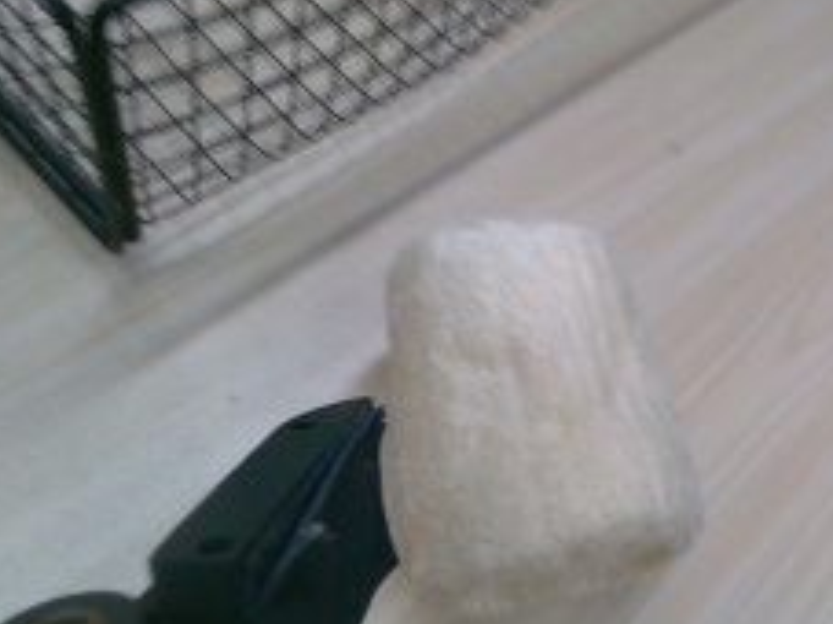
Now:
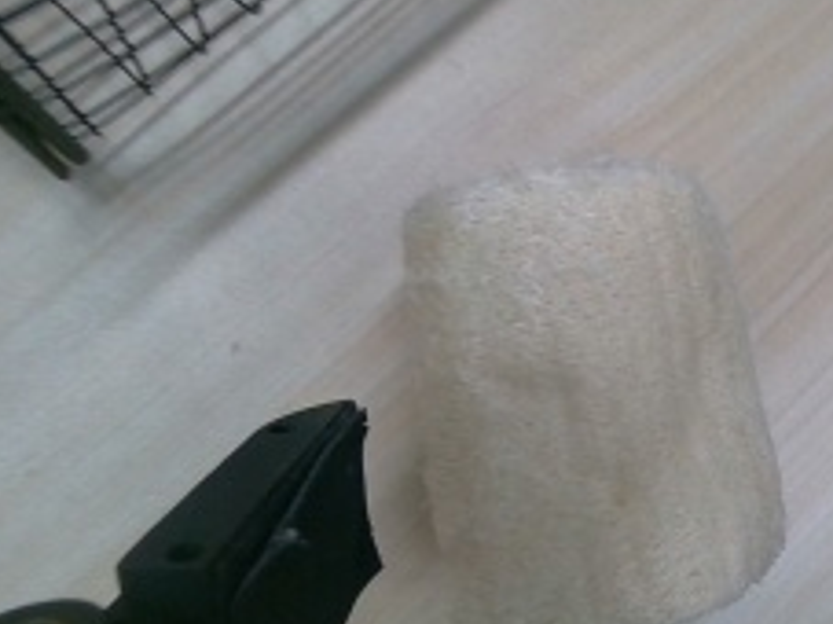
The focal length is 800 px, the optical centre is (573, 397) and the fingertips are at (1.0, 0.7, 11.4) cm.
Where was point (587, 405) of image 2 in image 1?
[533, 368]
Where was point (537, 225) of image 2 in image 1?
[493, 250]
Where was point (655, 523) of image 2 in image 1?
[592, 449]
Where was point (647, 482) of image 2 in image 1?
[584, 420]
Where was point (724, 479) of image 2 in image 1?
[645, 430]
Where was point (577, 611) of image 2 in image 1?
[531, 522]
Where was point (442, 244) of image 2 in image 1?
[420, 270]
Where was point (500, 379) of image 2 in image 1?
[465, 359]
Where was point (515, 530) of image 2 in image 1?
[478, 470]
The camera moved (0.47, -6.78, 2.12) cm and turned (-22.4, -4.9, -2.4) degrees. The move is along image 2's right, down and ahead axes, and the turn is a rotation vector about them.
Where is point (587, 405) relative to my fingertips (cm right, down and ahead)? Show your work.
Match in image 1: (533, 368)
Lens distortion: small
Corrected for the turn = (533, 368) rotated by (22.4, 4.9, 2.4) degrees = (610, 32)
Disparity in y = 32 − 405 = -373 px
Pixels from centre = 32 − 397 = -365 px
Depth = (focal length × move down − pixels from centre × move ahead) ÷ disparity = (800 × (-6.78) − (-365) × 2.12) ÷ (-373) = (-5424 − (-773.8)) ÷ (-373) = -4650.2 ÷ (-373) = 12.5 cm
Right of the camera = (x − centre x) × depth ÷ focal length = (587 − 573) × 12.5 ÷ 800 = 0.2 cm
Down from the camera = (y − centre y) × depth ÷ focal length = (405 − 397) × 12.5 ÷ 800 = 0.1 cm
From the fingertips = (right, down, depth) − fingertips = (0.2, 0.1, 12.5) − (1.0, 0.7, 11.4) = (-0.8, -0.6, 1.1) cm
Would the fingertips close on that exact spot? maybe
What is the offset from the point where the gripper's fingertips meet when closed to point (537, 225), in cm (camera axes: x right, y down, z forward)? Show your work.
Match in image 1: (493, 250)
Lens distortion: small
Corrected for the turn = (493, 250) rotated by (22.4, 4.9, 2.4) degrees = (569, -120)
Disparity in y = -120 − 225 = -345 px
Pixels from centre = -120 − 397 = -517 px
Depth = (focal length × move down − pixels from centre × move ahead) ÷ disparity = (800 × (-6.78) − (-517) × 2.12) ÷ (-345) = (-5424 − (-1096.04)) ÷ (-345) = -4327.96 ÷ (-345) = 12.5 cm
Right of the camera = (x − centre x) × depth ÷ focal length = (537 − 573) × 12.5 ÷ 800 = -0.6 cm
Down from the camera = (y − centre y) × depth ÷ focal length = (225 − 397) × 12.5 ÷ 800 = -2.7 cm
From the fingertips = (right, down, depth) − fingertips = (-0.6, -2.7, 12.5) − (1.0, 0.7, 11.4) = (-1.6, -3.4, 1.1) cm
Would the fingertips close on that exact spot? no
